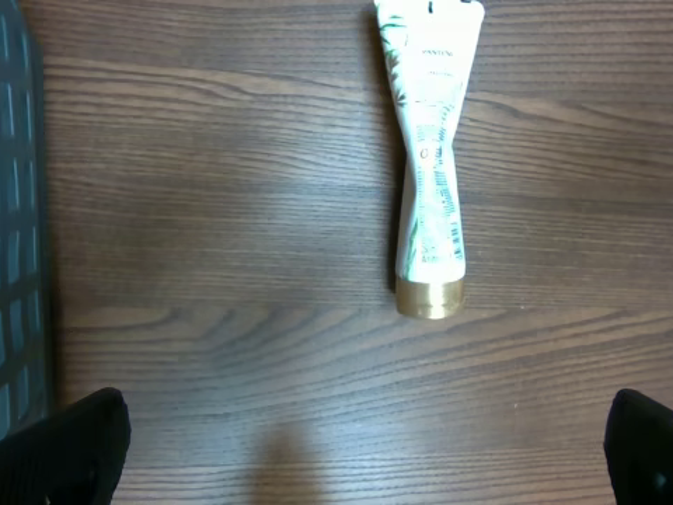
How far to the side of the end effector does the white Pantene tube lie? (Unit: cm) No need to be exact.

right 4

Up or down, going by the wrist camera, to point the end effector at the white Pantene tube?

up

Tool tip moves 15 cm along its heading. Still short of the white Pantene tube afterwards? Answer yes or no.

Yes.

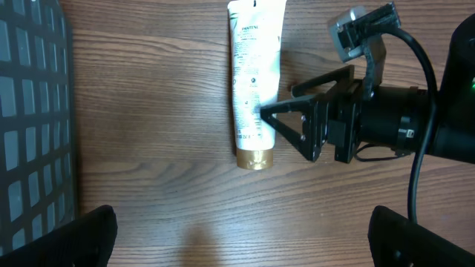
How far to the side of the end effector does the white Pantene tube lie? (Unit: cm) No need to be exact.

right 2

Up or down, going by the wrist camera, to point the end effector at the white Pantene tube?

up

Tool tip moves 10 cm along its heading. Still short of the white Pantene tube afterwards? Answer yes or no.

Yes.

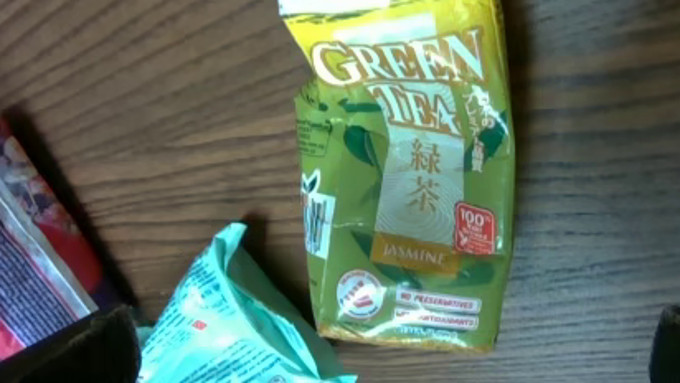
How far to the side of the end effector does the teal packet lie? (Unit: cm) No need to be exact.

left 6

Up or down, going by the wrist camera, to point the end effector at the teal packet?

down

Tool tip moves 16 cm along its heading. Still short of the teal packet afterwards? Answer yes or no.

No.

